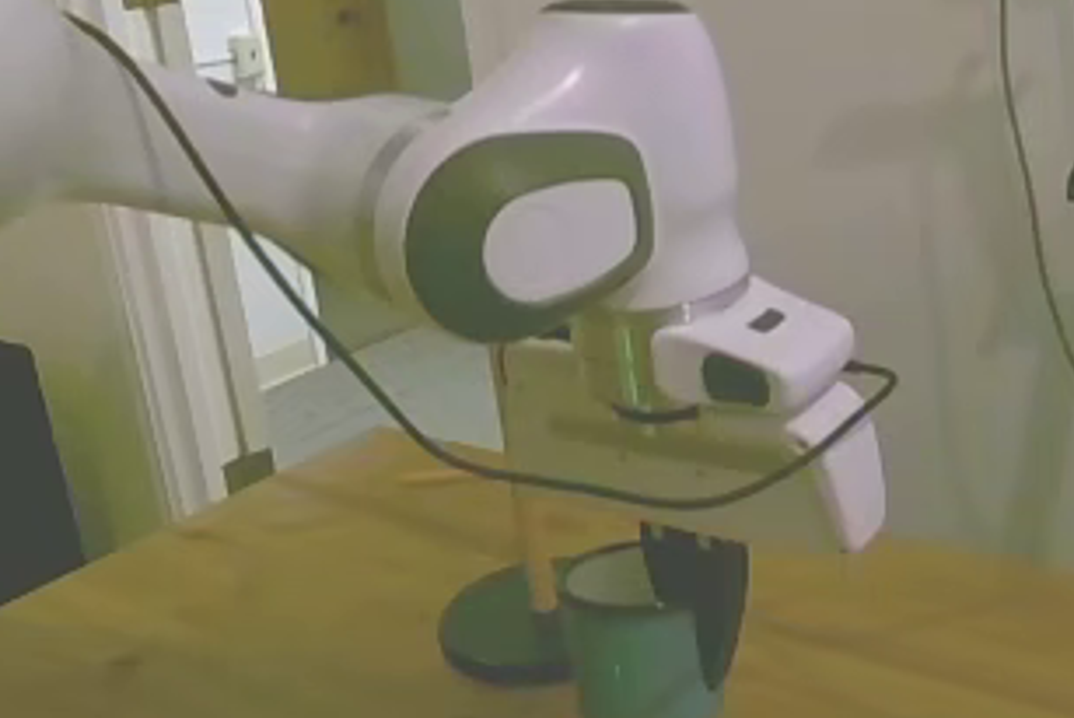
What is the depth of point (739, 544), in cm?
67.3
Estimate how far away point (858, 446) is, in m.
0.603
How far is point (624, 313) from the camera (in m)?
0.605
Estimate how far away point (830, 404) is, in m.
0.599
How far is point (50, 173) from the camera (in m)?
0.480
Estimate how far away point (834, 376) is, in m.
0.601
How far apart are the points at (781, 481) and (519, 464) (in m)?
0.158
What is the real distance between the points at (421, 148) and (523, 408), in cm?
19.9
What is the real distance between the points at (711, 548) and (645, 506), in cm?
3.8
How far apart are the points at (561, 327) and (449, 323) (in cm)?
14.3
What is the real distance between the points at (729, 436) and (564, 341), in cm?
10.3
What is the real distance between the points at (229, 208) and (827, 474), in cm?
28.4
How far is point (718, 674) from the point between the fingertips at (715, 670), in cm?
1.6
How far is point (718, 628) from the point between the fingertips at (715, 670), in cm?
3.9
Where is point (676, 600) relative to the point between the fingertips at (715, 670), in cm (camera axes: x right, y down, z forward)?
-2.1, -4.0, -1.6
